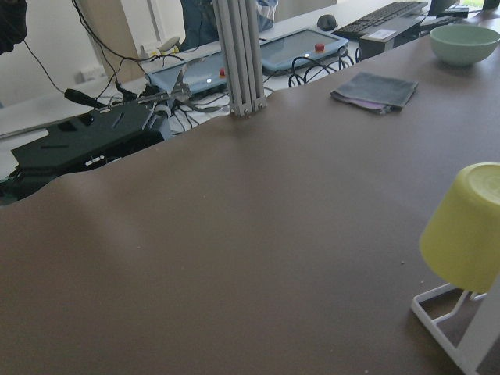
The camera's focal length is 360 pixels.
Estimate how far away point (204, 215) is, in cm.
48.6
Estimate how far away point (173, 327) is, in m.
0.367
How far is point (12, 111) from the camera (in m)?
1.037
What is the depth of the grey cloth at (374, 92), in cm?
65.3
